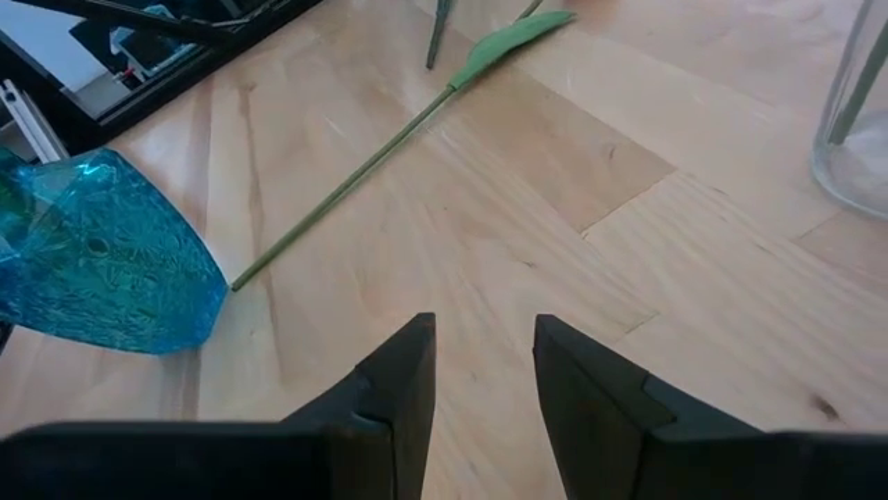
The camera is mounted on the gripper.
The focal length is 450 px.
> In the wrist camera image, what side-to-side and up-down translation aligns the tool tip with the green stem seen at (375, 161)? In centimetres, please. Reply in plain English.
You point straight at the green stem seen at (375, 161) after moving 5.4 centimeters to the left and 1.1 centimeters up.
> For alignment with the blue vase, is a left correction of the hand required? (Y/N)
Y
